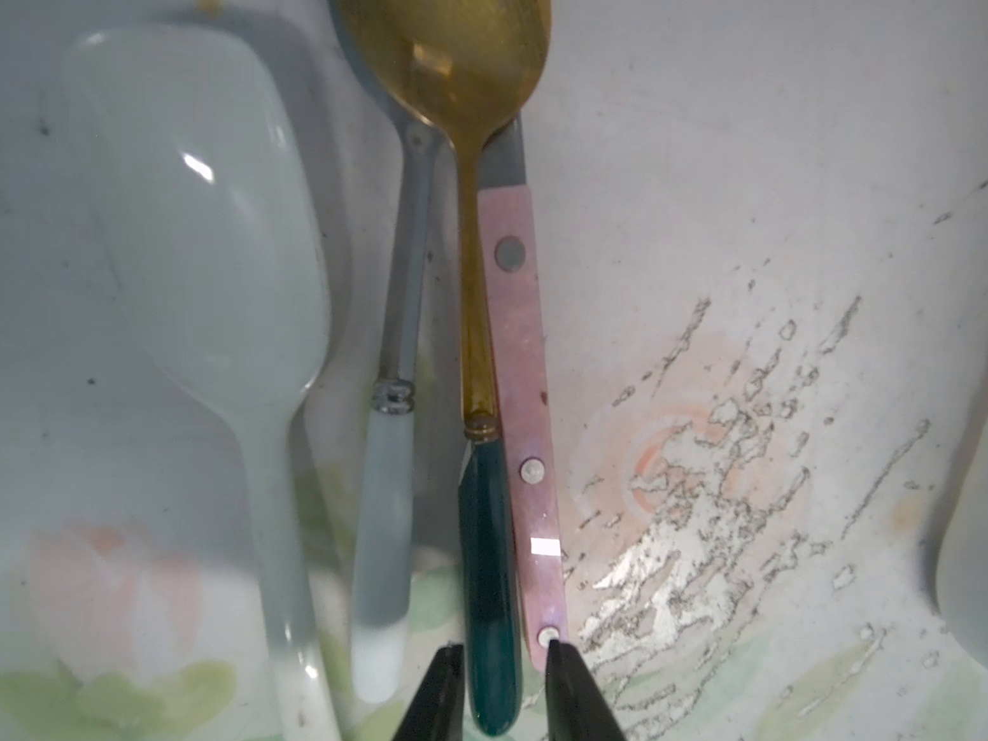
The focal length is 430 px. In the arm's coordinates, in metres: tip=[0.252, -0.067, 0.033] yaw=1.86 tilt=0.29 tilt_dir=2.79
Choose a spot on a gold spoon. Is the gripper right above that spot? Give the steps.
Gold spoon: at (489, 596)
Where the gripper would land: (499, 611)
Gap right in the picture ≈ -0.002 m
Gap up in the picture ≈ 0.005 m
Picture right, in the arm's axes = (cos(yaw), sin(yaw)) = (cos(1.86), sin(1.86)) = (-0.285, 0.958)
Picture up, in the arm's axes = (-sin(yaw), cos(yaw)) = (-0.958, -0.285)
Move = gap right × picture right + gap up × picture up = -0.002 × (-0.285, 0.958) + 0.005 × (-0.958, -0.285) = (-0.004, -0.003) m
New position = tip + move = (0.252, -0.067) + (-0.004, -0.003) = (0.248, -0.070) m
Distance to move = √((-0.004)² + (-0.003)²) = 0.005 m
Lined up (within 0.02 m)? 0.005 < 0.02, so yes
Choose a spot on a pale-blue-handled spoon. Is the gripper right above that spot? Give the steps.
Pale-blue-handled spoon: at (384, 529)
Where the gripper would land: (499, 611)
Gap right in the picture ≈ -0.026 m
Gap up in the picture ≈ 0.022 m
Picture right, in the arm's axes = (cos(yaw), sin(yaw)) = (cos(1.86), sin(1.86)) = (-0.285, 0.958)
Picture up, in the arm's axes = (-sin(yaw), cos(yaw)) = (-0.958, -0.285)
Move = gap right × picture right + gap up × picture up = -0.026 × (-0.285, 0.958) + 0.022 × (-0.958, -0.285) = (-0.014, -0.031) m
New position = tip + move = (0.252, -0.067) + (-0.014, -0.031) = (0.238, -0.098) m
Distance to move = √((-0.014)² + (-0.031)²) = 0.034 m
Lined up (within 0.02 m)? 0.034 ≥ 0.02, so no
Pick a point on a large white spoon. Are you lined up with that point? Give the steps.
Large white spoon: at (205, 265)
Where the gripper would land: (499, 611)
Gap right in the picture ≈ -0.054 m
Gap up in the picture ≈ 0.077 m
Picture right, in the arm's axes = (cos(yaw), sin(yaw)) = (cos(1.86), sin(1.86)) = (-0.285, 0.958)
Picture up, in the arm's axes = (-sin(yaw), cos(yaw)) = (-0.958, -0.285)
Move = gap right × picture right + gap up × picture up = -0.054 × (-0.285, 0.958) + 0.077 × (-0.958, -0.285) = (-0.058, -0.074) m
New position = tip + move = (0.252, -0.067) + (-0.058, -0.074) = (0.194, -0.141) m
Distance to move = √((-0.058)² + (-0.074)²) = 0.094 m
Lined up (within 0.02 m)? 0.094 ≥ 0.02, so no
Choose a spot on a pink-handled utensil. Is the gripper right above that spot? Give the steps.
Pink-handled utensil: at (522, 396)
Where the gripper would land: (499, 611)
Gap right in the picture ≈ 0.007 m
Gap up in the picture ≈ 0.050 m
Picture right, in the arm's axes = (cos(yaw), sin(yaw)) = (cos(1.86), sin(1.86)) = (-0.285, 0.958)
Picture up, in the arm's axes = (-sin(yaw), cos(yaw)) = (-0.958, -0.285)
Move = gap right × picture right + gap up × picture up = 0.007 × (-0.285, 0.958) + 0.050 × (-0.958, -0.285) = (-0.050, -0.008) m
New position = tip + move = (0.252, -0.067) + (-0.050, -0.008) = (0.202, -0.075) m
Distance to move = √((-0.050)² + (-0.008)²) = 0.051 m
Lined up (within 0.02 m)? 0.051 ≥ 0.02, so no
